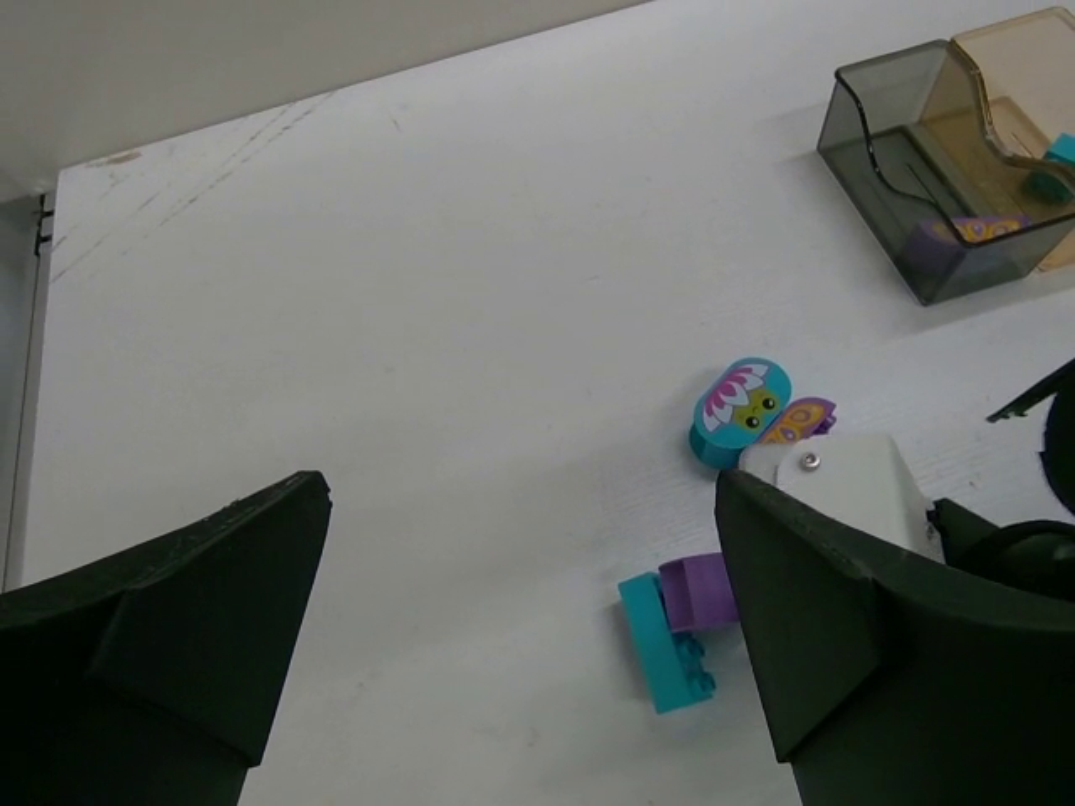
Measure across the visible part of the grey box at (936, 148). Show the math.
Real size ≈ 16.8 cm
Endpoints: (877, 59), (1022, 275)
Size in pixels = √((1022 - 877)² + (275 - 59)²) = 260 px
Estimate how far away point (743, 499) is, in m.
0.131
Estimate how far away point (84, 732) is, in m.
0.073
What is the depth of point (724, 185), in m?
0.475
